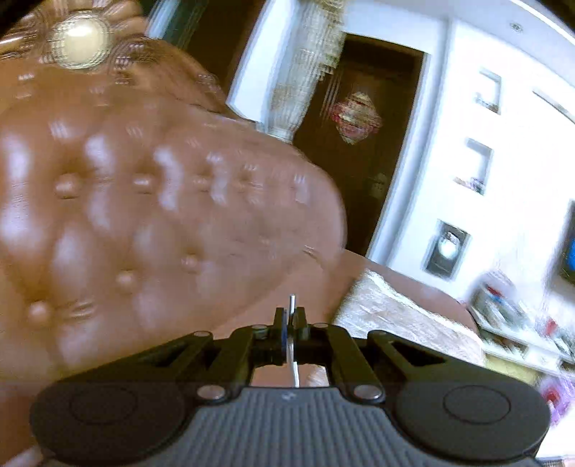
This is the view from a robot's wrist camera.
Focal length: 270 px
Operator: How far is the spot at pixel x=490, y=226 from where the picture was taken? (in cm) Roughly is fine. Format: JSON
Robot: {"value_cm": 143}
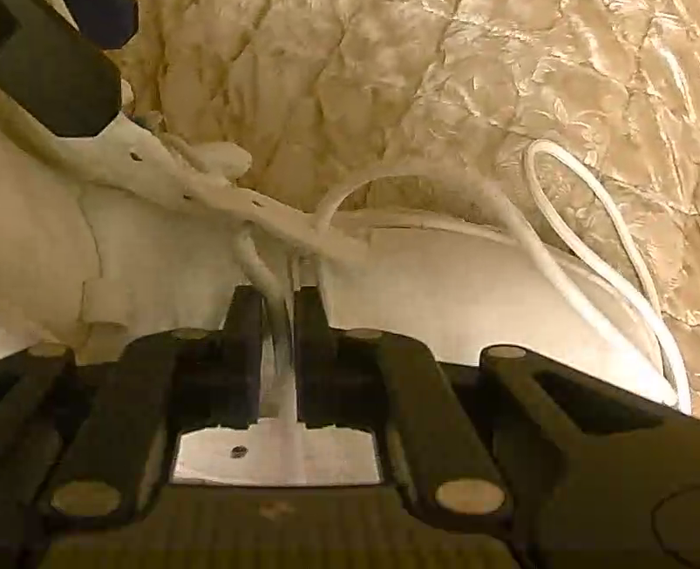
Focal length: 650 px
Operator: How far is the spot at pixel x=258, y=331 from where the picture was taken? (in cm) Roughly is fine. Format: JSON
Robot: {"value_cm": 11}
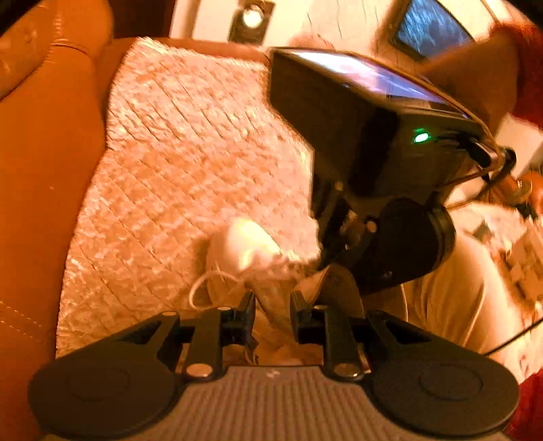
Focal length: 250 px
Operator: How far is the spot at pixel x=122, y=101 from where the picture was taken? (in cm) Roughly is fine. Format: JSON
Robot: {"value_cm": 44}
